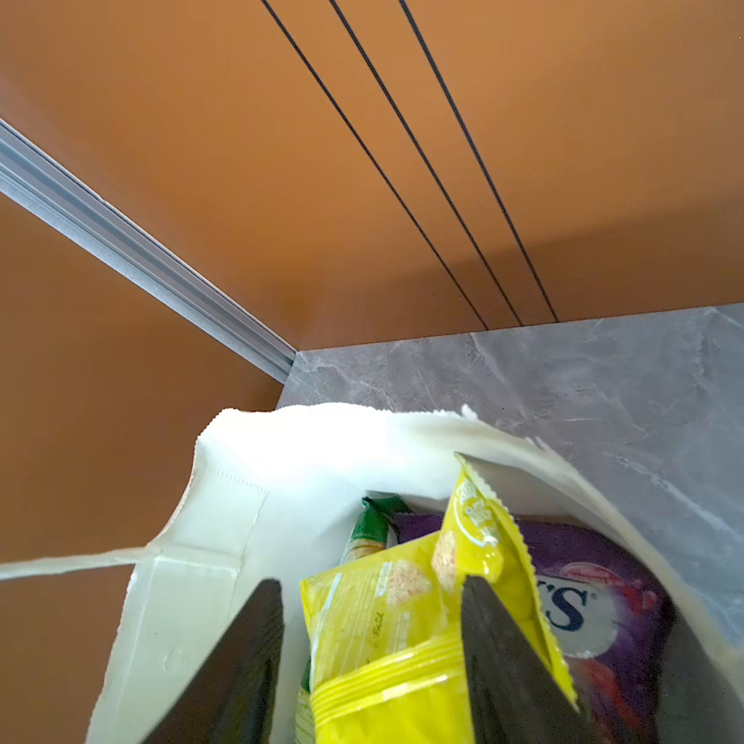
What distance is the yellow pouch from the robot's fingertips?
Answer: About 86 millimeters.
